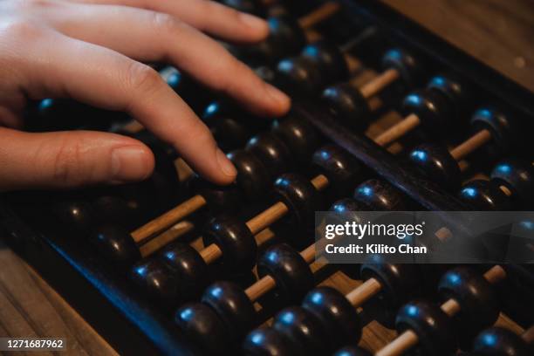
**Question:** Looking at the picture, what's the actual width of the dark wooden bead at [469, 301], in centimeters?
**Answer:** 2.3 cm

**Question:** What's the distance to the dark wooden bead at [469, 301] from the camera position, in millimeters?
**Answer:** 388 mm

